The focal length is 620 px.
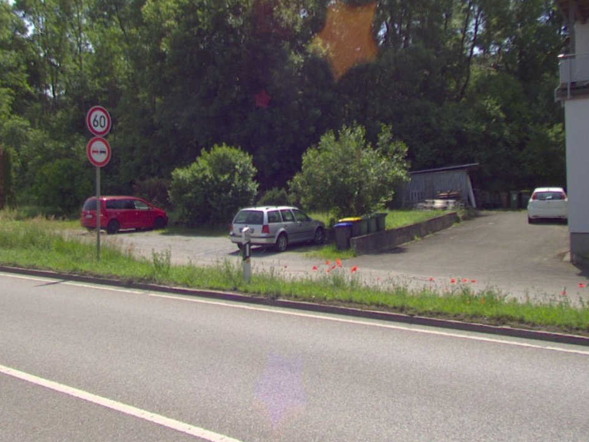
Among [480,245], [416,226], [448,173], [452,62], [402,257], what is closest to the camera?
[402,257]

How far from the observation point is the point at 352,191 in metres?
22.1

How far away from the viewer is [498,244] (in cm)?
2210

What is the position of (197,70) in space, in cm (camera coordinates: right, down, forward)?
(-611, -911, 3784)

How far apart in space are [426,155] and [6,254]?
2798cm

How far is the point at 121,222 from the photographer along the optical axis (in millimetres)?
27374

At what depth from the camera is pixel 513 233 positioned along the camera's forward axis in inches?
986

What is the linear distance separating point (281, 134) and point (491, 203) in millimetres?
12990

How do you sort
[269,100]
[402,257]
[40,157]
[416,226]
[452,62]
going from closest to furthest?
[402,257]
[416,226]
[269,100]
[452,62]
[40,157]

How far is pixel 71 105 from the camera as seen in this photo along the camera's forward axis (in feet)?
217

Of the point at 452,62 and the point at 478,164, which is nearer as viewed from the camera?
the point at 478,164

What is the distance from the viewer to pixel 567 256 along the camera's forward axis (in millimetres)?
18937

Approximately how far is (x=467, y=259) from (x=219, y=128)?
2301cm

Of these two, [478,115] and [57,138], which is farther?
[57,138]

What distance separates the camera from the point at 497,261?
1817cm

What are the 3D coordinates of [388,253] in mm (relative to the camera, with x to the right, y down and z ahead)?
(3040, 1011, 20642)

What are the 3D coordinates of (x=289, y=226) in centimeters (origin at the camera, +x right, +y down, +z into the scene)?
(-19, 19, 2100)

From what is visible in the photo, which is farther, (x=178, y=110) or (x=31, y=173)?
(x=31, y=173)

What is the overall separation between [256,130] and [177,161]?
7.90 meters

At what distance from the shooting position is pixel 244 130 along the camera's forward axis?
36.5 m

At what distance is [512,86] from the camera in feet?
139

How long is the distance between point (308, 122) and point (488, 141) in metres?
11.1

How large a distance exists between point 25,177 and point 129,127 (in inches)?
556
